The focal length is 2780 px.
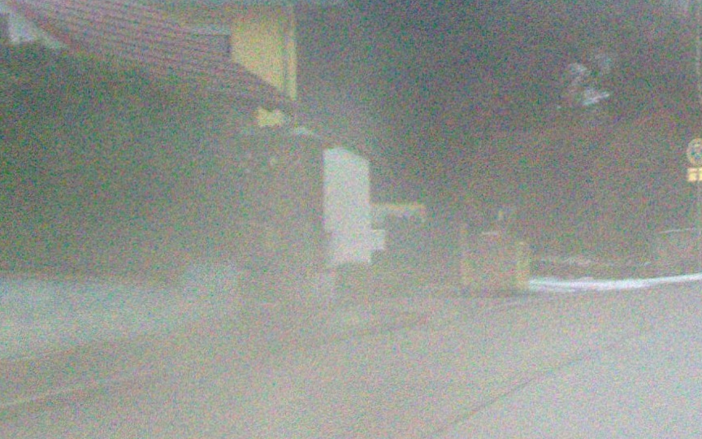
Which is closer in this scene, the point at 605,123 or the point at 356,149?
the point at 356,149

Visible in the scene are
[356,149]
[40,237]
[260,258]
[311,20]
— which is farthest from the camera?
[311,20]

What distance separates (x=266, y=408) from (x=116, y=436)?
2.34m

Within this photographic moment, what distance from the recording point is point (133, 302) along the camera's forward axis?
29799 millimetres

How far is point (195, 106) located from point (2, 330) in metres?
7.34

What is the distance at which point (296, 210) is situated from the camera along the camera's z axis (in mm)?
41023

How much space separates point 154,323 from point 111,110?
3.05 meters

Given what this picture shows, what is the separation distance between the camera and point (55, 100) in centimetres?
2737

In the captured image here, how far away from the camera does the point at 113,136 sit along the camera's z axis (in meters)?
28.6

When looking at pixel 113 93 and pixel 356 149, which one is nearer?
pixel 113 93

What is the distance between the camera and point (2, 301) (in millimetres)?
25289

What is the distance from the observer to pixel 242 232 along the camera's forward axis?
3509 cm

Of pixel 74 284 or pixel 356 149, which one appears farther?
pixel 356 149

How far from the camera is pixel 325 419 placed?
20139mm

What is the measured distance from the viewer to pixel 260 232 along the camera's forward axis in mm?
35769

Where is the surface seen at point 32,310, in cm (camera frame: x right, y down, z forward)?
(-299, 85, 2635)

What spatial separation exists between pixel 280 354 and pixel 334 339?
3.99 meters

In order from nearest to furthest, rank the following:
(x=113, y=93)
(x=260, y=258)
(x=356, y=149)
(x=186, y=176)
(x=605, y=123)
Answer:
(x=113, y=93) → (x=186, y=176) → (x=260, y=258) → (x=356, y=149) → (x=605, y=123)

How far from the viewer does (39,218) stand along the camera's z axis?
26.7 m

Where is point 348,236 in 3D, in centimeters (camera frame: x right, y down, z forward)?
(-3, 25, 4108)

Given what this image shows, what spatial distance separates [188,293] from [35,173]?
19.1 feet

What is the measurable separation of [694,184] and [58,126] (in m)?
40.4

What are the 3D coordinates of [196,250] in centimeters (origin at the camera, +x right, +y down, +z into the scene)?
(-179, 36, 3232)
